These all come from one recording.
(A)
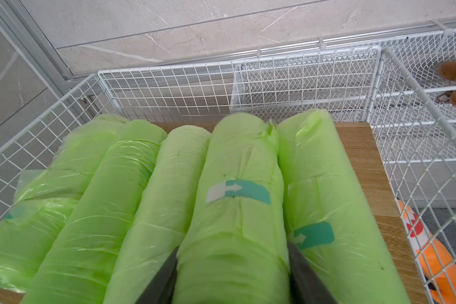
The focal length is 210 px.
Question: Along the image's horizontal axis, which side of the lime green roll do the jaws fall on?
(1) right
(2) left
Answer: (2) left

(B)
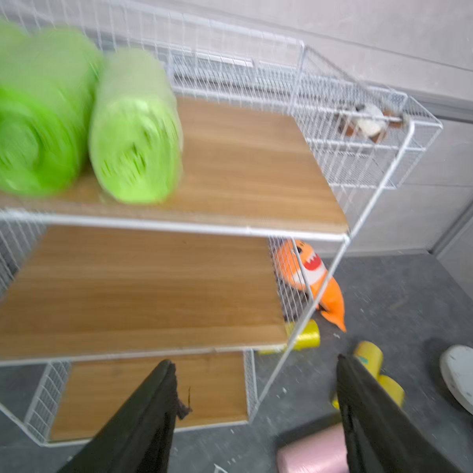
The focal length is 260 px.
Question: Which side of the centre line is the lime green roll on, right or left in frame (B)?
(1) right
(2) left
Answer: (2) left

